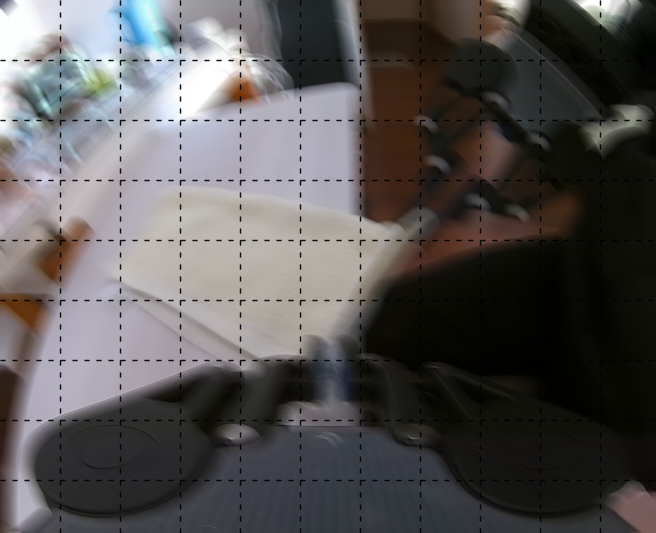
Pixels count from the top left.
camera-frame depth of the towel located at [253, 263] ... 9.0 in
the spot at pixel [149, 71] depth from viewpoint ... 25.1 in
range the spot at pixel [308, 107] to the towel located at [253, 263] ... 10.9 in
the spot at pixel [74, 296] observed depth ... 10.5 in
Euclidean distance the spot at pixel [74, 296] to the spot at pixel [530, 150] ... 17.4 in
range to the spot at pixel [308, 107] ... 15.3 in
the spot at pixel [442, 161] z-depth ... 6.0 in
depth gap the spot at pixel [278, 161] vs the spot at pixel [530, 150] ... 7.0 in
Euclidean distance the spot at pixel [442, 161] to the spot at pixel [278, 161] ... 8.2 in
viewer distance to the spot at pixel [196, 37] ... 27.4 in
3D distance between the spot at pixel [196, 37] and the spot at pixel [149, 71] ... 7.9 in
